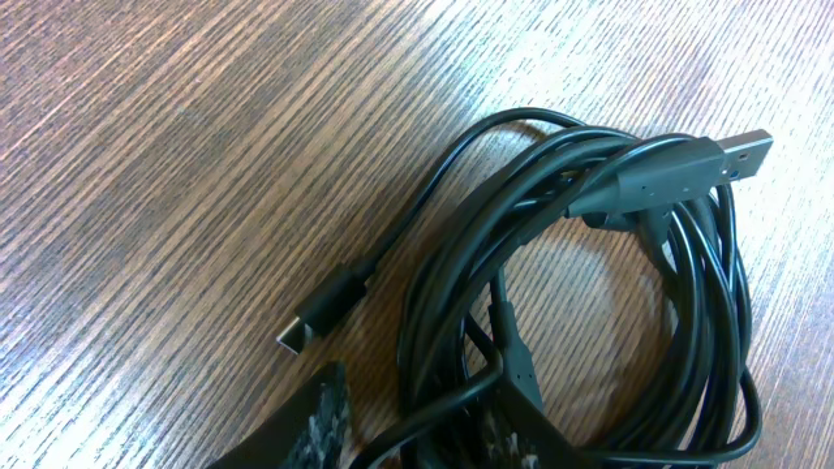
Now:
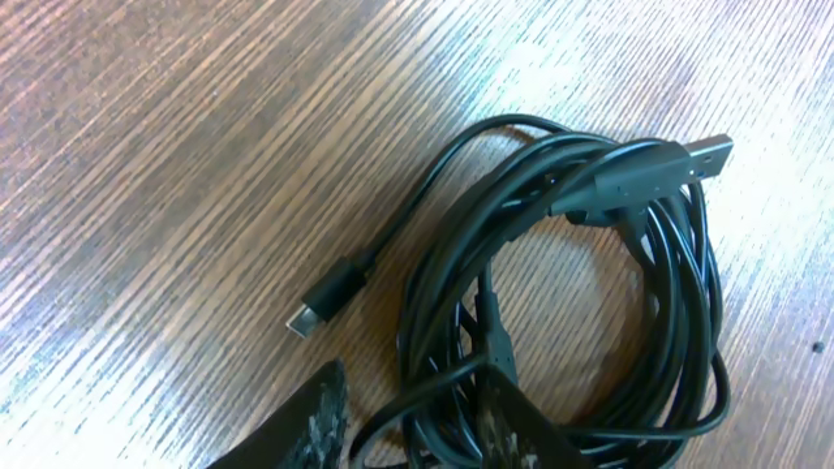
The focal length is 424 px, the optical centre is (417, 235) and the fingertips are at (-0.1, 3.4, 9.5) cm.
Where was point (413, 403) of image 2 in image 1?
[417, 428]
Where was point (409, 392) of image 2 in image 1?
[413, 416]
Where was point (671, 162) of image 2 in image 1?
[703, 159]
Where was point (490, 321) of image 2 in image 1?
[507, 334]
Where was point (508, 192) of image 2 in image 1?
[522, 191]
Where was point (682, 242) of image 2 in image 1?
[708, 249]
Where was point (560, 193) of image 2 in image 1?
[579, 193]
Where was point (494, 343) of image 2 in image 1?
[514, 359]
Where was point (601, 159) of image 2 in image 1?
[624, 156]
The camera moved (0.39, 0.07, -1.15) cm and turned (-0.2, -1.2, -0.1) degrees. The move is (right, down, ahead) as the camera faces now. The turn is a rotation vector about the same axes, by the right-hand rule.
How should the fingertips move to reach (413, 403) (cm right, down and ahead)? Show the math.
Match in image 1: (417, 428)
Lens distortion: small
Without the rotation = (417, 428) rotated by (0.2, 1.2, 0.1) degrees = (426, 426)
Parallax in y = 426 - 403 = 23 px
Pixels from centre = 426 - 235 = 191 px
Depth = (focal length * move down - pixels from centre * move ahead) / parallax = (424 * 0.07 - 191 * (-1.15)) / 23 = (29.68 - (-219.65)) / 23 = 249.33 / 23 = 10.8 cm
Right of the camera = (x - centre x) * depth / focal length = (413 - 417) * 10.8 / 424 = -0.1 cm
Down from the camera = (y - centre y) * depth / focal length = (403 - 235) * 10.8 / 424 = 4.3 cm
Offset = (right, down, depth) - fingertips = (-0.1, 4.3, 10.8) - (-0.1, 3.4, 9.5) = (0.0, 0.9, 1.3) cm
Between the fingers? maybe
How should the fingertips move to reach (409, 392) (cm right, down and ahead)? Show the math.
Match in image 1: (413, 416)
Lens distortion: small
Without the rotation = (413, 416) rotated by (0.2, 1.2, 0.1) degrees = (422, 414)
Parallax in y = 414 - 392 = 22 px
Pixels from centre = 414 - 235 = 179 px
Depth = (focal length * move down - pixels from centre * move ahead) / parallax = (424 * 0.07 - 179 * (-1.15)) / 22 = (29.68 - (-205.85)) / 22 = 235.53 / 22 = 10.7 cm
Right of the camera = (x - centre x) * depth / focal length = (409 - 417) * 10.7 / 424 = -0.2 cm
Down from the camera = (y - centre y) * depth / focal length = (392 - 235) * 10.7 / 424 = 4.0 cm
Offset = (right, down, depth) - fingertips = (-0.2, 4.0, 10.7) - (-0.1, 3.4, 9.5) = (-0.1, 0.6, 1.2) cm
Between the fingers? maybe
